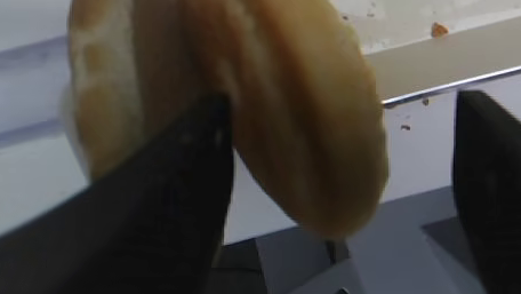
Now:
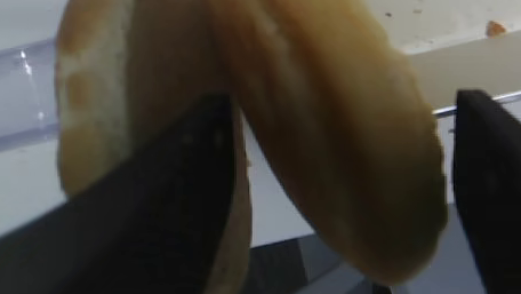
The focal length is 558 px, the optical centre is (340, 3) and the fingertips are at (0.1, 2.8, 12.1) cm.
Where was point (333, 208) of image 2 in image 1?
[291, 173]
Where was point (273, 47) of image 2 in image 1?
[241, 26]
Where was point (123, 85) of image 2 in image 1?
[132, 54]
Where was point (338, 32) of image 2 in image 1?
[299, 3]
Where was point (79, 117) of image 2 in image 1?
[96, 79]
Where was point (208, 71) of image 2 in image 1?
[185, 70]
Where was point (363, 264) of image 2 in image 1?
[318, 224]
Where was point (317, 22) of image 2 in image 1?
out of view
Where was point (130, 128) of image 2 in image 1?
[139, 90]
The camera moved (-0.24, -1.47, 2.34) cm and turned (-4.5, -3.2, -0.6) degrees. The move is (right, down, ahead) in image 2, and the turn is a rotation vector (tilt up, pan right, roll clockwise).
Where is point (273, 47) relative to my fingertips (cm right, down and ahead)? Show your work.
In image 1: (241, 26)
Lens distortion: small
With the camera's turn undone = (241, 26) rotated by (4.5, 3.2, 0.6) degrees = (273, -19)
Disparity in y = -19 − 47 = -66 px
Pixels from centre = -19 − 3 = -22 px
Depth = (focal length × move down − pixels from centre × move ahead) / disparity = (558 × (-1.47) − (-22) × 2.34) / (-66) = (-820.26 − (-51.48)) / (-66) = -768.78 / (-66) = 11.6 cm
Right of the camera = (x − centre x) × depth / focal length = (273 − 340) × 11.6 / 558 = -1.4 cm
Down from the camera = (y − centre y) × depth / focal length = (47 − 3) × 11.6 / 558 = 0.9 cm
From the fingertips = (right, down, depth) − fingertips = (-1.4, 0.9, 11.6) − (0.1, 2.8, 12.1) = (-1.5, -1.9, -0.5) cm
If I closed now, would that point be between the fingertips? no
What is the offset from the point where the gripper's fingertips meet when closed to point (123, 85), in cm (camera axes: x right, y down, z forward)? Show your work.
In image 1: (132, 54)
Lens distortion: small
With the camera's turn undone = (132, 54) rotated by (4.5, 3.2, 0.6) degrees = (167, 8)
Disparity in y = 8 − 85 = -77 px
Pixels from centre = 8 − 3 = 5 px
Depth = (focal length × move down − pixels from centre × move ahead) / disparity = (558 × (-1.47) − 5 × 2.34) / (-77) = (-820.26 − 11.7) / (-77) = -831.96 / (-77) = 10.8 cm
Right of the camera = (x − centre x) × depth / focal length = (123 − 340) × 10.8 / 558 = -4.2 cm
Down from the camera = (y − centre y) × depth / focal length = (85 − 3) × 10.8 / 558 = 1.6 cm
From the fingertips = (right, down, depth) − fingertips = (-4.2, 1.6, 10.8) − (0.1, 2.8, 12.1) = (-4.3, -1.2, -1.3) cm
If I closed now, would that point be between the fingertips? maybe
